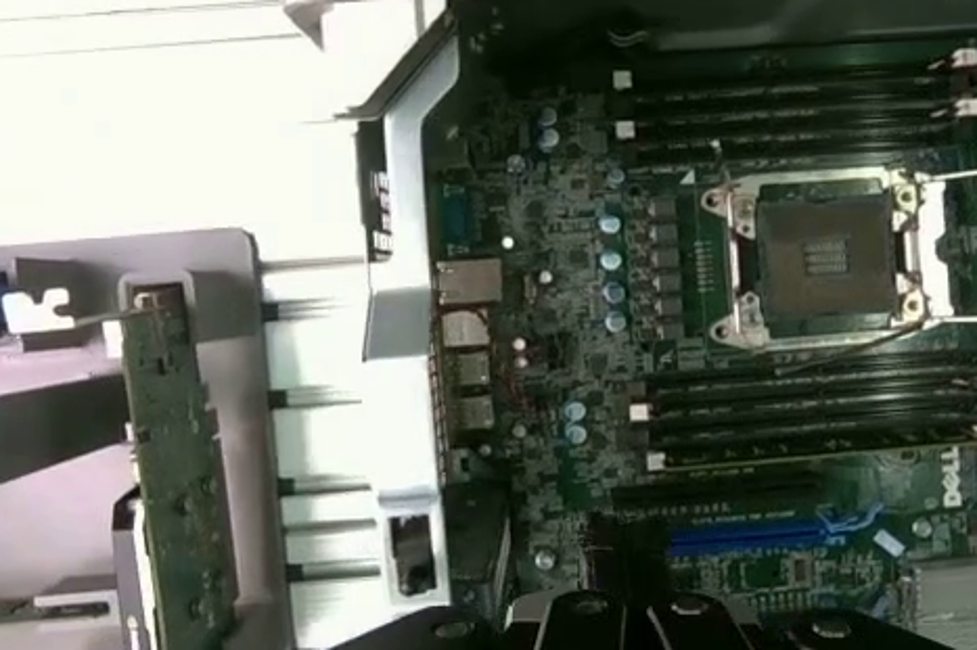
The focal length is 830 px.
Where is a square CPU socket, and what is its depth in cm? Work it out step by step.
Pixel: (827, 251)
Edge pixels: (760, 262), (891, 253)
Size in pixels = √((891 - 760)² + (262 - 253)²) = 131 px
Actual size ≈ 5.7 cm
Distance = focal length · actual size / size in pixels = 830 · 5.7 / 131 = 36.1 cm
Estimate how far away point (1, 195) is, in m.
0.364
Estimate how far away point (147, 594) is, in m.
0.290
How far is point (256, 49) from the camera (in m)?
0.363
